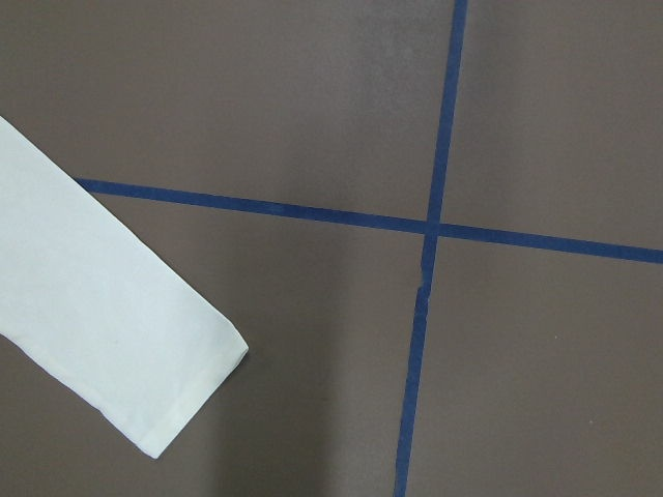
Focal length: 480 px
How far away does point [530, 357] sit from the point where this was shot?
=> ~14.0 in
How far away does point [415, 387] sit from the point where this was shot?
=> ~14.2 in
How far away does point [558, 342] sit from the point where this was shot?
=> ~14.0 in
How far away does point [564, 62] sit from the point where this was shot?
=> ~14.4 in
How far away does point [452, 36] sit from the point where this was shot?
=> ~14.7 in
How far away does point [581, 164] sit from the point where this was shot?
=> ~14.2 in
